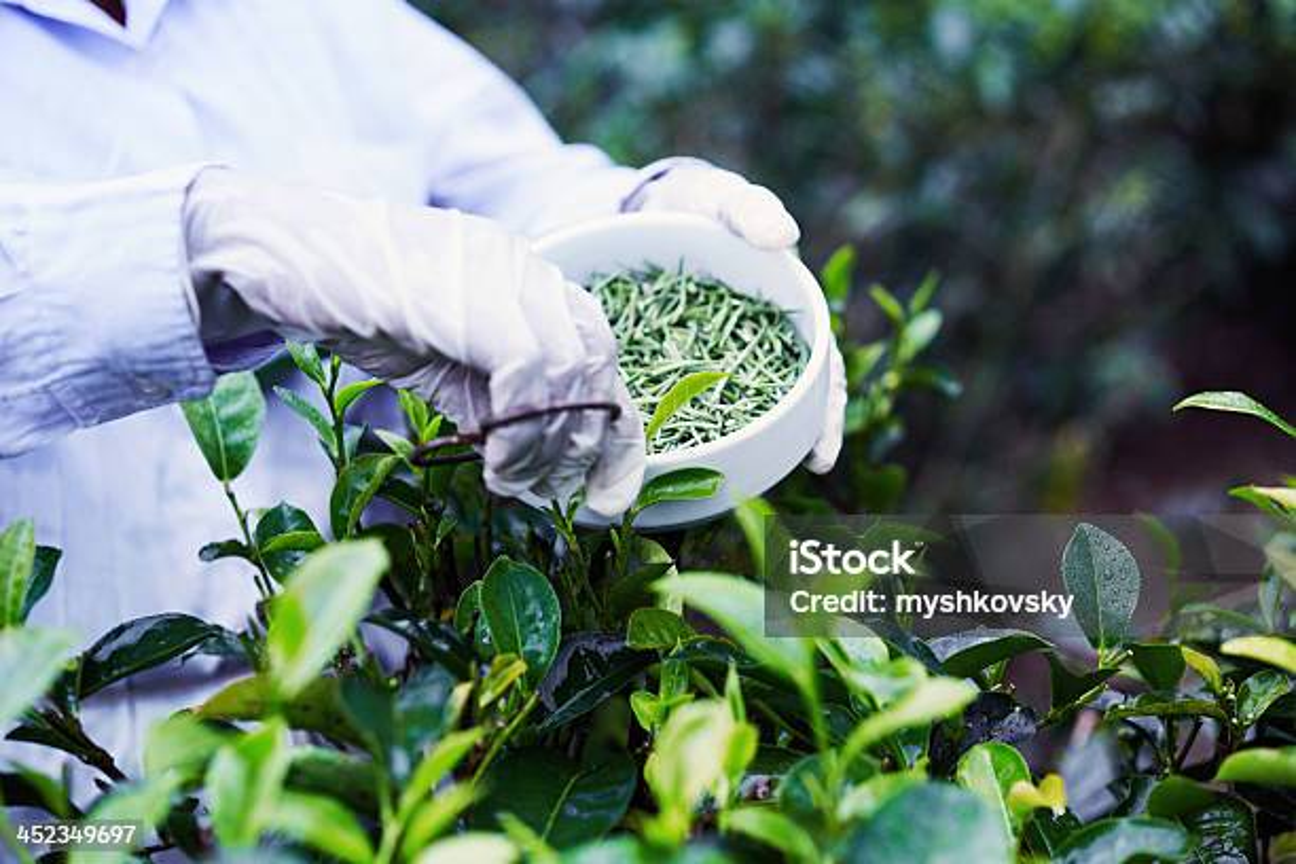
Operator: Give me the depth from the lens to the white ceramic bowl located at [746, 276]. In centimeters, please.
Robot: Around 85.3cm.
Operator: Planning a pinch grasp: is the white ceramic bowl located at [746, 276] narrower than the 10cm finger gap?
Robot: no
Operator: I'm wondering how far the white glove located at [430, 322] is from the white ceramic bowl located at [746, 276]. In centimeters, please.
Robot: About 18.7cm, straight-line.
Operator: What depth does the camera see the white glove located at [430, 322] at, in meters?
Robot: Around 0.710m.
